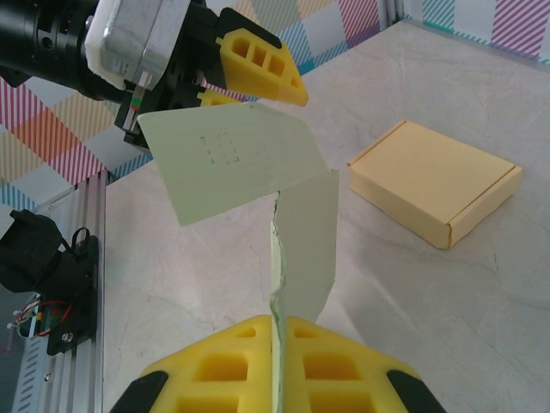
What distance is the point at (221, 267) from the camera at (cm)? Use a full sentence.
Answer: Along the camera's viewing axis, the point at (221, 267) is 44.9 cm out.
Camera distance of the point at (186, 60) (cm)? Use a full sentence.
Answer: The camera is separated from the point at (186, 60) by 20.0 cm.
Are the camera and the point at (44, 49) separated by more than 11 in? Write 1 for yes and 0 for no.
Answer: 0
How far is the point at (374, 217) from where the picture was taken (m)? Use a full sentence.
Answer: The camera is separated from the point at (374, 217) by 0.413 m.
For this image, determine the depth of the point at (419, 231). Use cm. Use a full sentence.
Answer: The estimated depth of the point at (419, 231) from the camera is 37.0 cm.
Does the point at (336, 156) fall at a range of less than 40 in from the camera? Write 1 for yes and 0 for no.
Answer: 1
